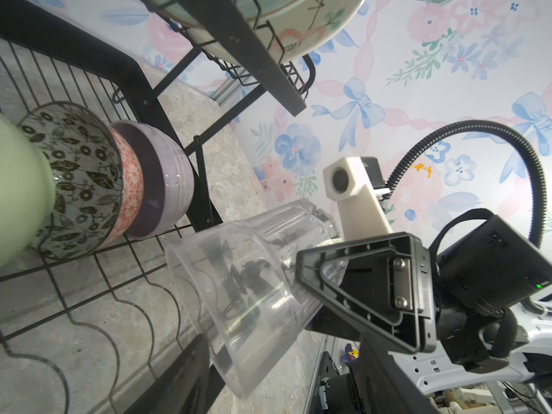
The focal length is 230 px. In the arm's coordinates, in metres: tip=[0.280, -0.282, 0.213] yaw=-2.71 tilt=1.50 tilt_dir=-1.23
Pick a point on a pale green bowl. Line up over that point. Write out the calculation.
Pale green bowl: pixel (10, 217)
Spot straight below the gripper: below the picture
Offset right in the picture: about -0.108 m
Offset up in the picture: about 0.053 m
Picture right, in the arm's axes = (cos(yaw), sin(yaw)) = (cos(-2.71), sin(-2.71)) = (-0.908, -0.418)
Picture up, in the arm's axes = (-sin(yaw), cos(yaw)) = (0.418, -0.908)
Move = offset right * picture right + offset up * picture up = -0.108 * (-0.908, -0.418) + 0.053 * (0.418, -0.908) = (0.120, -0.003) m
Target = tip + move = (0.280, -0.282) + (0.120, -0.003) = (0.400, -0.285) m
Distance to move = sqrt(0.120^2 + (-0.003)^2) = 0.120 m
Lined up before moving (within 0.02 m)? 0.120 >= 0.02, so no
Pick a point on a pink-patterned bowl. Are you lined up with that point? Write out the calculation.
Pink-patterned bowl: pixel (134, 188)
Spot straight below the gripper: below the picture
Offset right in the picture: about -0.078 m
Offset up in the picture: about 0.118 m
Picture right, in the arm's axes = (cos(yaw), sin(yaw)) = (cos(-2.71), sin(-2.71)) = (-0.908, -0.418)
Picture up, in the arm's axes = (-sin(yaw), cos(yaw)) = (0.418, -0.908)
Move = offset right * picture right + offset up * picture up = -0.078 * (-0.908, -0.418) + 0.118 * (0.418, -0.908) = (0.120, -0.075) m
Target = tip + move = (0.280, -0.282) + (0.120, -0.075) = (0.400, -0.357) m
Distance to move = sqrt(0.120^2 + (-0.075)^2) = 0.142 m
Lined up (within 0.02 m)? 0.142 >= 0.02, so no
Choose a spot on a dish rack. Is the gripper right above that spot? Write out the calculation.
Dish rack: pixel (33, 62)
Spot straight below the gripper: below the picture
Offset right in the picture: about -0.248 m
Offset up in the picture: about 0.283 m
Picture right, in the arm's axes = (cos(yaw), sin(yaw)) = (cos(-2.71), sin(-2.71)) = (-0.908, -0.418)
Picture up, in the arm's axes = (-sin(yaw), cos(yaw)) = (0.418, -0.908)
Move = offset right * picture right + offset up * picture up = -0.248 * (-0.908, -0.418) + 0.283 * (0.418, -0.908) = (0.343, -0.153) m
Target = tip + move = (0.280, -0.282) + (0.343, -0.153) = (0.623, -0.435) m
Distance to move = sqrt(0.343^2 + (-0.153)^2) = 0.376 m
Lined up (within 0.02 m)? 0.376 >= 0.02, so no
